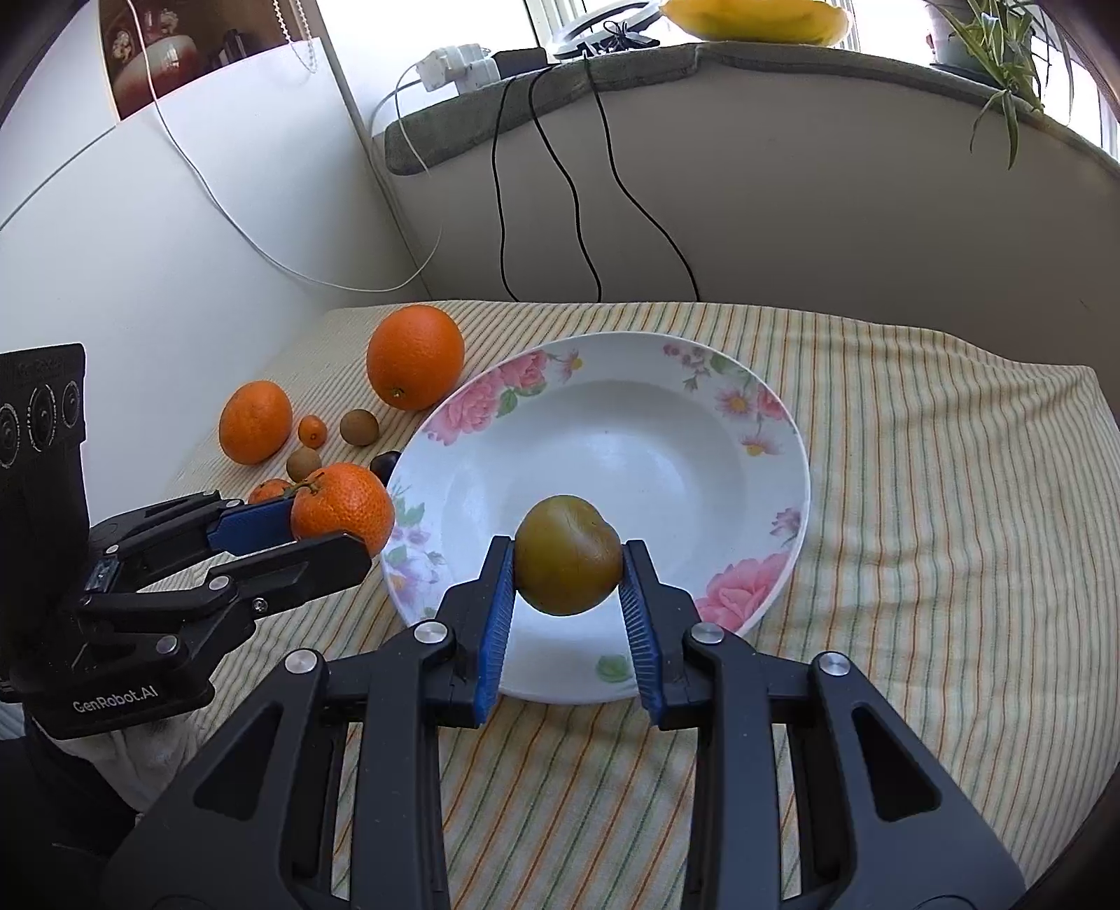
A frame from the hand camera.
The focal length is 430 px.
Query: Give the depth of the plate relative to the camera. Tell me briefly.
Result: 15.5 cm, roughly.
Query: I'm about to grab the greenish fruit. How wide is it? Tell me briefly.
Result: Best guess: 3.0 cm.
